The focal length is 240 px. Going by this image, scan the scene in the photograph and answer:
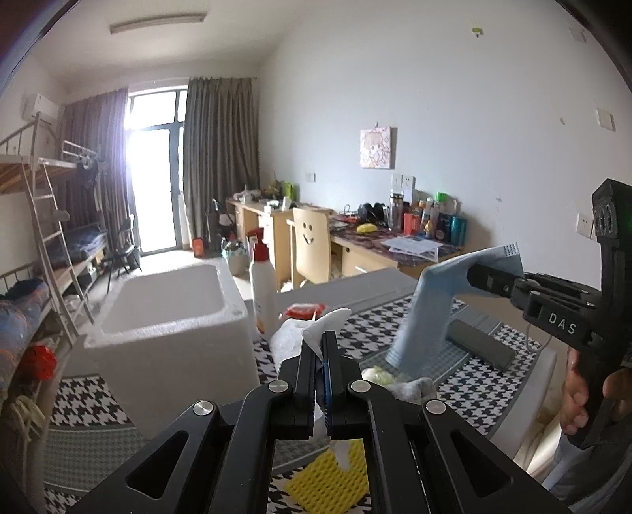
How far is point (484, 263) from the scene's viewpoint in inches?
6.22

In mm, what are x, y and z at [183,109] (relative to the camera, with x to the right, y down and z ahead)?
(-2018, -2497, 2620)

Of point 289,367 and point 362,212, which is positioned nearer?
point 289,367

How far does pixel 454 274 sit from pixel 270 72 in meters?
3.801

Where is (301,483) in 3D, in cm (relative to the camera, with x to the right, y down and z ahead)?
(-1.5, 20.5, 17.4)

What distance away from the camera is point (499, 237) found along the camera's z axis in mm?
930

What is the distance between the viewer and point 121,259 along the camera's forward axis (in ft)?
7.461

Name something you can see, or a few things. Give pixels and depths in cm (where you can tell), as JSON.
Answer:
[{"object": "yellow sponge", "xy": [330, 475], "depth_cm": 18.4}, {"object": "red-edged packet", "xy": [302, 310], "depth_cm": 47.2}, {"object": "mask", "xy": [431, 312], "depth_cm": 19.3}, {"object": "white foam box", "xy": [170, 316]}, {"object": "white tissue", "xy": [325, 322], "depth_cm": 12.9}, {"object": "white spray bottle", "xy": [263, 289], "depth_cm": 37.9}]

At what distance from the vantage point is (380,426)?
0.058 m

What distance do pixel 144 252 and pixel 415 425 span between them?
158.94 inches

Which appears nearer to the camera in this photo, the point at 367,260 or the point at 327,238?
the point at 367,260

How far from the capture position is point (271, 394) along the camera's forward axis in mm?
74

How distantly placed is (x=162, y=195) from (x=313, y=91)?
259.0 centimetres

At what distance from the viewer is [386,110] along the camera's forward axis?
129.9 cm

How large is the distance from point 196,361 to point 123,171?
12.146ft

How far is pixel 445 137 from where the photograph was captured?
3.389ft

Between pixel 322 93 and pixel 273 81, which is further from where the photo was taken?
pixel 273 81

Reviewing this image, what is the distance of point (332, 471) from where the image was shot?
7.41 inches
